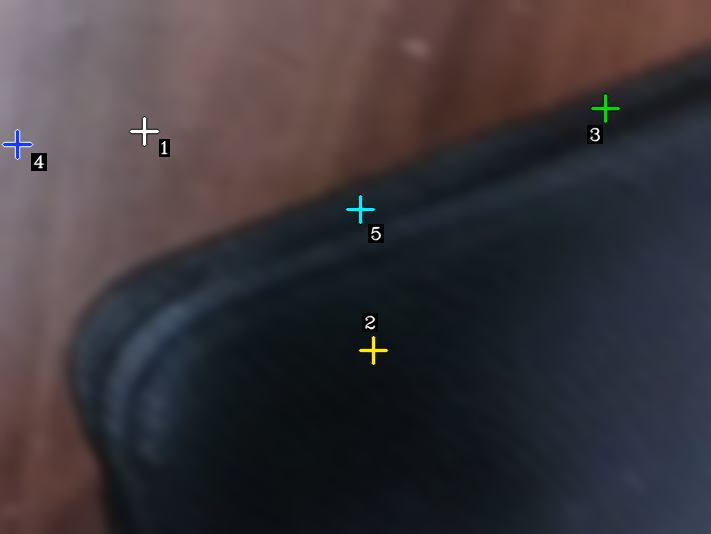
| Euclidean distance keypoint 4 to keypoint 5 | 5 cm |
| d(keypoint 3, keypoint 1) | 7 cm |
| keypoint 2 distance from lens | 11 cm |
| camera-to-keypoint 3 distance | 14 cm |
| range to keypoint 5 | 12 cm |
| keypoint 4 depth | 12 cm |
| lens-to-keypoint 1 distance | 12 cm |
